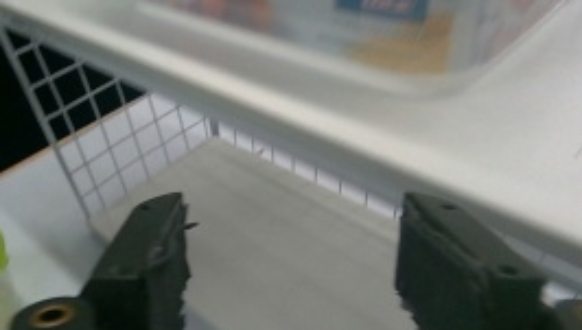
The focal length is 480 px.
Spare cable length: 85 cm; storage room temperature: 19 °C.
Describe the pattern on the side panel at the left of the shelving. It is an open grid of crossing wires.
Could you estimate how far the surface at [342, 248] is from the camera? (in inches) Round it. Roughly 14 inches.
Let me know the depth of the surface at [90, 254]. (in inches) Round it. The surface at [90, 254] sits about 15 inches away.
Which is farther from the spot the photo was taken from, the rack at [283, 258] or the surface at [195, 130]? The surface at [195, 130] is deeper.
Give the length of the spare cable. 85 cm
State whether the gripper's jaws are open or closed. The gripper's jaws are open, with a wide gap between them.
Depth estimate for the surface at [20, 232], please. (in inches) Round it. It's 16 inches away.
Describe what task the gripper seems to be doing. It seems to be reaching towards a nearly bare lower shelf, perhaps to pick or place something, though the exact task isn't clear.
